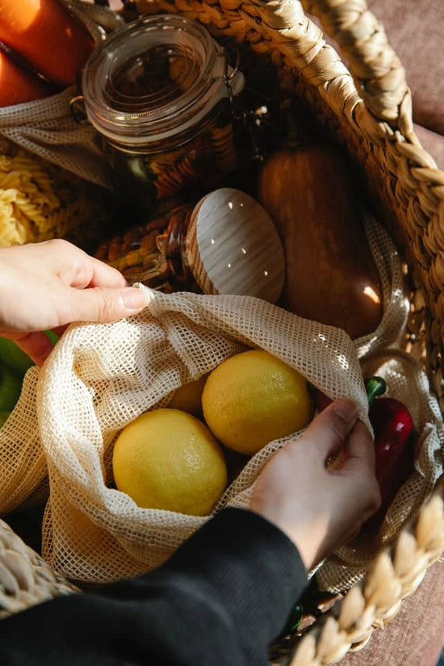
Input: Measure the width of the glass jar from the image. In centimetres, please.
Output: Best guess: 11 cm.
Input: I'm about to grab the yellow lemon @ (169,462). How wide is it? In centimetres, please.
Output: About 6 cm across.
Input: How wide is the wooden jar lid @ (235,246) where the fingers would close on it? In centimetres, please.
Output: Approximately 9 cm.
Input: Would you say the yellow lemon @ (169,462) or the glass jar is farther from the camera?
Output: The more distant is the glass jar.
